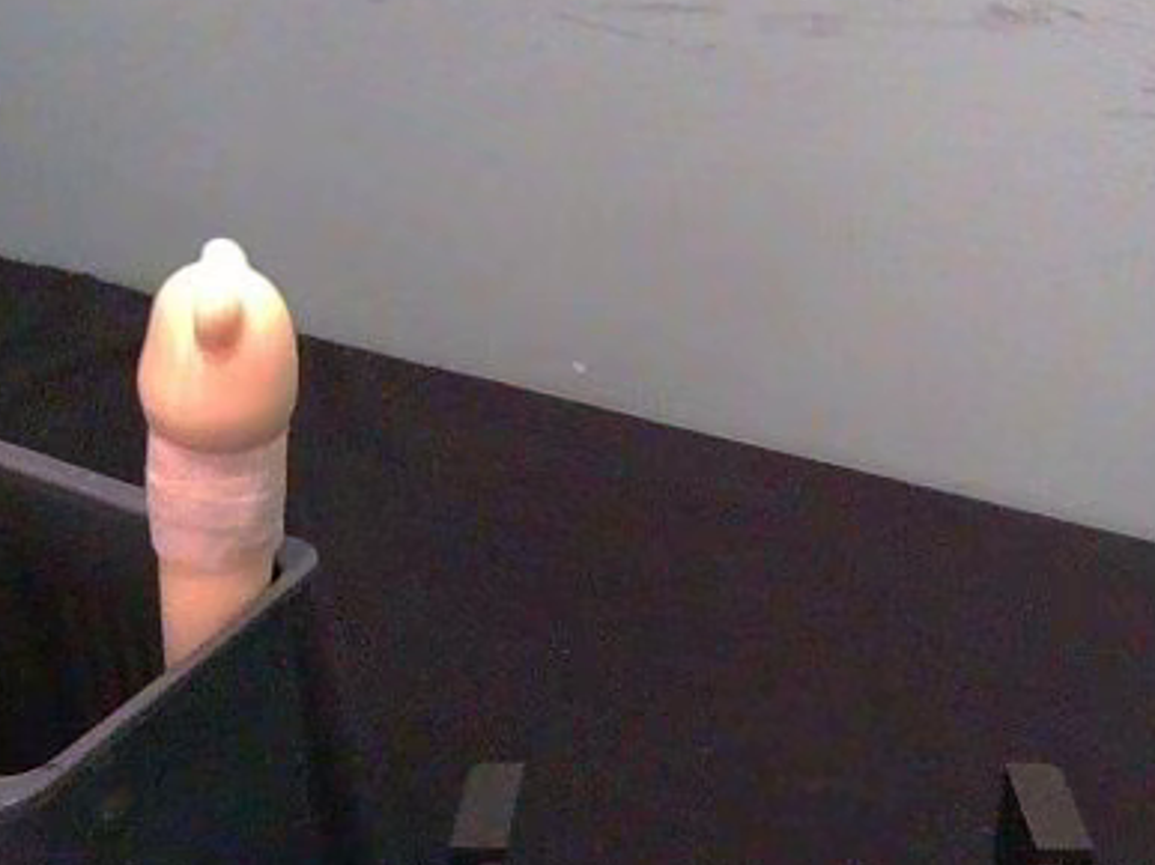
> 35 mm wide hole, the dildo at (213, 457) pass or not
Yes
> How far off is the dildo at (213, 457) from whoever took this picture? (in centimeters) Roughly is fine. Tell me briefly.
The depth of the dildo at (213, 457) is 13 cm.
